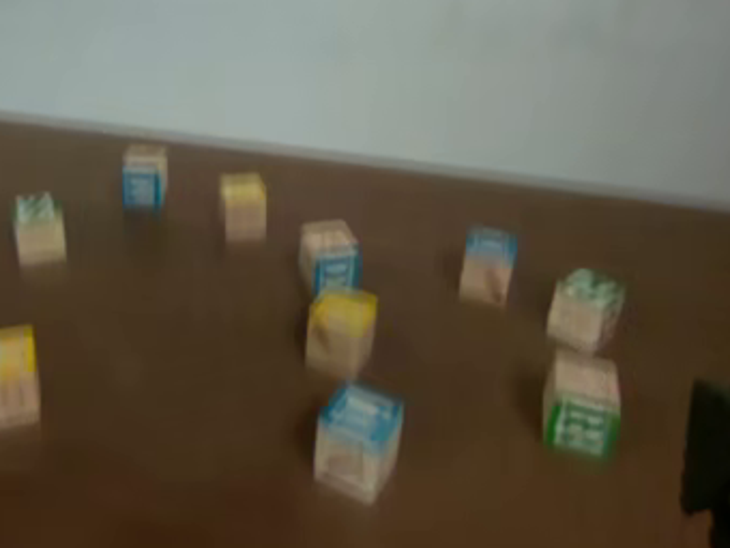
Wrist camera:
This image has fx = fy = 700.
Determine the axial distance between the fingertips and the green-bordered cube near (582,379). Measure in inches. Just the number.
8.0

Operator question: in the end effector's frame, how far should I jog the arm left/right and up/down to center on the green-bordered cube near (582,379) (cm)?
right 14.7 and down 16.9

